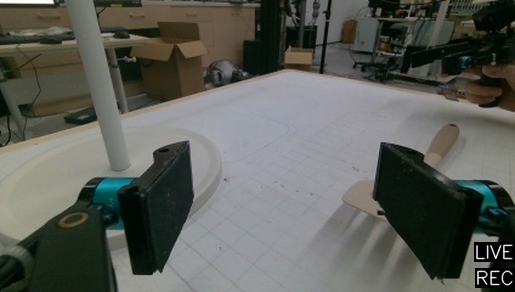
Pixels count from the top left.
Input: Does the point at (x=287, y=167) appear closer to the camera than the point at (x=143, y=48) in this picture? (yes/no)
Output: Yes
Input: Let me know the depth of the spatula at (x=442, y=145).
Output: 324 mm
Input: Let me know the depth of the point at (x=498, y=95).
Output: 400 mm
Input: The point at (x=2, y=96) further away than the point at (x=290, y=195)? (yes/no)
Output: Yes
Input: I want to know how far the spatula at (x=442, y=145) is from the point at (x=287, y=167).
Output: 199 mm
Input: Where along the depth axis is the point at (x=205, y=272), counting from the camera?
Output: 182 mm
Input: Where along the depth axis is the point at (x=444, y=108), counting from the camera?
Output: 485 mm
